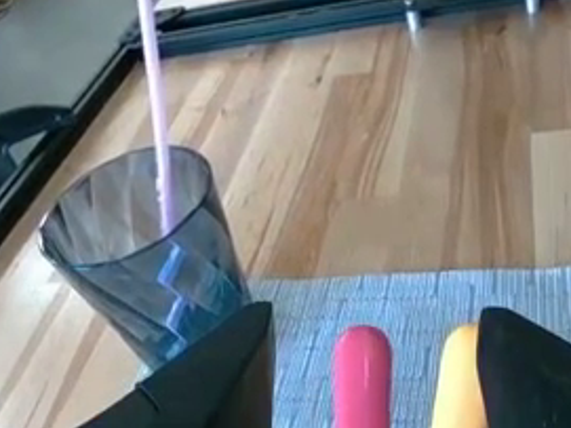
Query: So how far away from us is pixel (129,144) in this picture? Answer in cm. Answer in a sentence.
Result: The range from the camera to pixel (129,144) is 67.8 cm.
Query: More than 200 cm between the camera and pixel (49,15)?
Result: yep
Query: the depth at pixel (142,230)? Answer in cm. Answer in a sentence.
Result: The depth of pixel (142,230) is 39.3 cm.
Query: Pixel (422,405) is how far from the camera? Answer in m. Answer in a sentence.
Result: Pixel (422,405) sits 0.356 m from the camera.
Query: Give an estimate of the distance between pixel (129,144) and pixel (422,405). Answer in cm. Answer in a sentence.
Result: The actual distance between pixel (129,144) and pixel (422,405) is close to 42.7 cm.
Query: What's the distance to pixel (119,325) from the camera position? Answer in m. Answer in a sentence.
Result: Seen from the camera, pixel (119,325) lies at a depth of 0.364 m.
